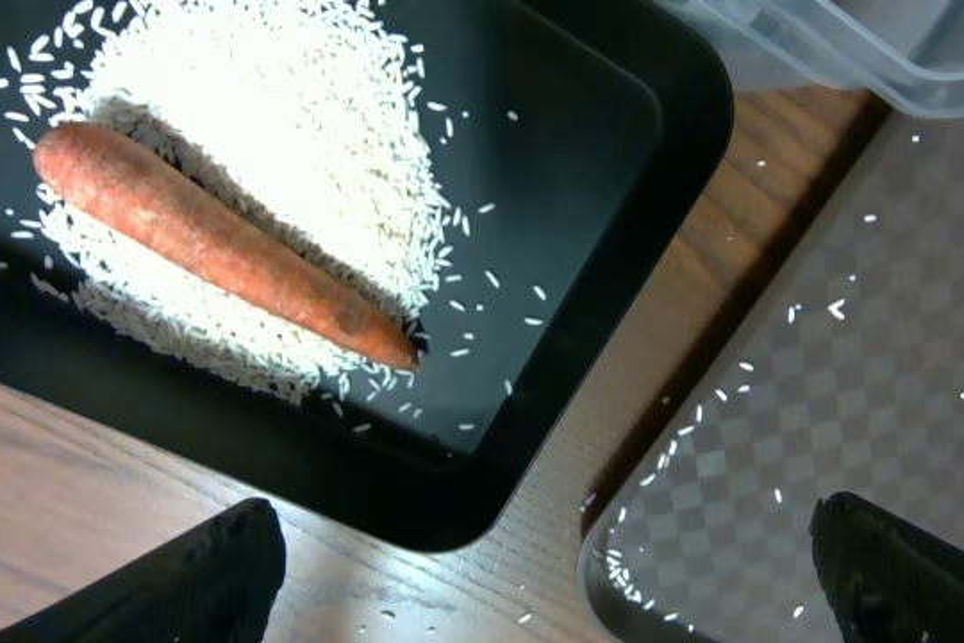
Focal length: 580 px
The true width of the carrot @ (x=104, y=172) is 2.2 centimetres.
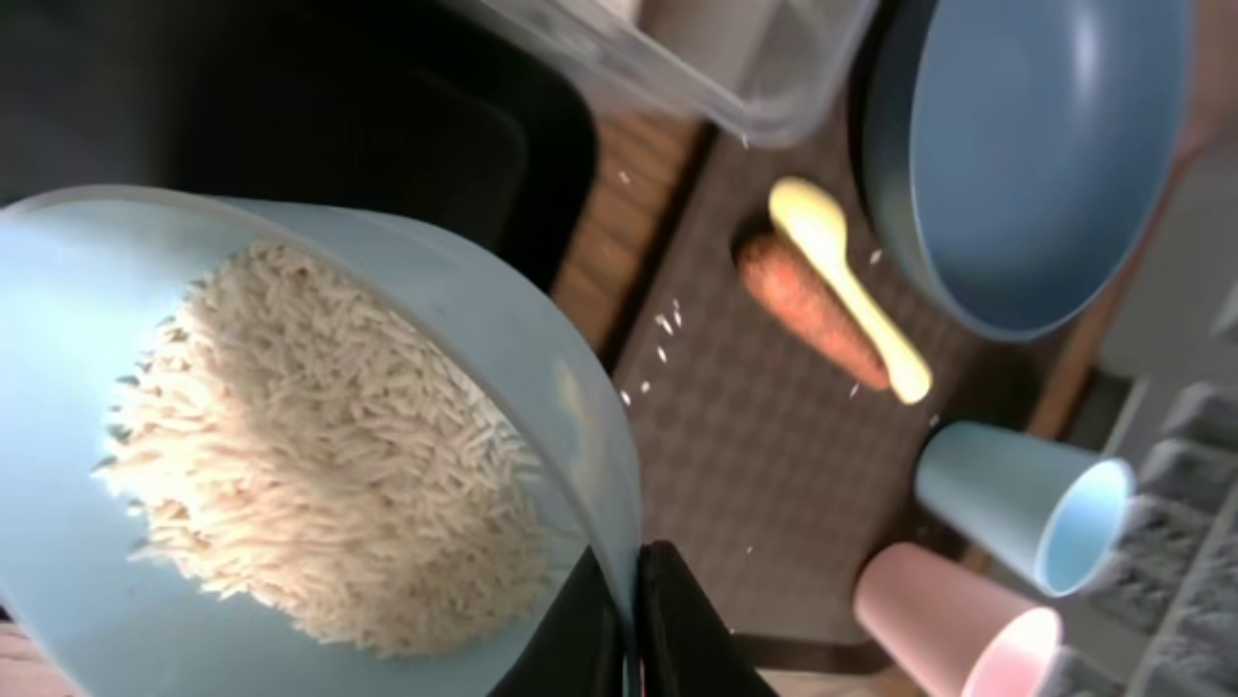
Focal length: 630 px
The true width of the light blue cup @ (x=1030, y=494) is 6.7 centimetres.
